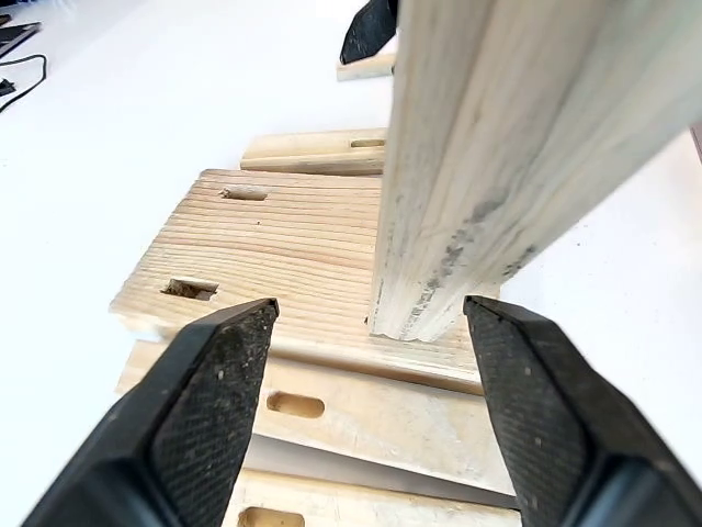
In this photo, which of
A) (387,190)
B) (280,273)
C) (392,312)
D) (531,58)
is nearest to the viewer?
(531,58)

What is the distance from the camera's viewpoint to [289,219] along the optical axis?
0.647 feet

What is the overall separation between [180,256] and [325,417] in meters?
0.121

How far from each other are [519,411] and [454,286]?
41 millimetres

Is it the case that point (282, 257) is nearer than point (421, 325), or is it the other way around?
point (421, 325)

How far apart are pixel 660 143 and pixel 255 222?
183 mm

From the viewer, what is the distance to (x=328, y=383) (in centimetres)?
15.8

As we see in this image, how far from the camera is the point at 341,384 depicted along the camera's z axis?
157 millimetres

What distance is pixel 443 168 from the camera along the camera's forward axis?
64 millimetres

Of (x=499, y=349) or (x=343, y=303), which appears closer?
(x=499, y=349)

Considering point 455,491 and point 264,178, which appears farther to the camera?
point 264,178

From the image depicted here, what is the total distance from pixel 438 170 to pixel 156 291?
17.0cm

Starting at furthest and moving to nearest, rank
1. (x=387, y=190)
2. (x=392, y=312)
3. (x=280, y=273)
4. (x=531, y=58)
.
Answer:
(x=280, y=273), (x=392, y=312), (x=387, y=190), (x=531, y=58)

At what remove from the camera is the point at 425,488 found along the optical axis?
0.151 metres

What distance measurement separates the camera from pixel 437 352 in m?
0.148

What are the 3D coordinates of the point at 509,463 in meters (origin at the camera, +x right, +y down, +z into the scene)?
(0.032, 0.039, 0.072)

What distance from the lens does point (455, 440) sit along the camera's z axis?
0.141m

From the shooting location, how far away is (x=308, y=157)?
264 millimetres

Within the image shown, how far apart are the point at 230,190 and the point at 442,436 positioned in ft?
0.639

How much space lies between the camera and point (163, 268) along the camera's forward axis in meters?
0.186

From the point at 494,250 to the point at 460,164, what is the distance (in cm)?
2.9

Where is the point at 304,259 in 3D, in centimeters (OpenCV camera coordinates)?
(-3.0, -1.3, 17.9)

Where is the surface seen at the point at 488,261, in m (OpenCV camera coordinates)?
(0.034, -0.006, 0.087)
